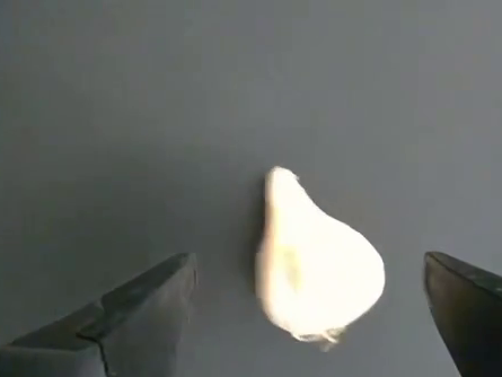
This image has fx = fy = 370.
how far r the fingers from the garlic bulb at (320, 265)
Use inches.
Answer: 1 in
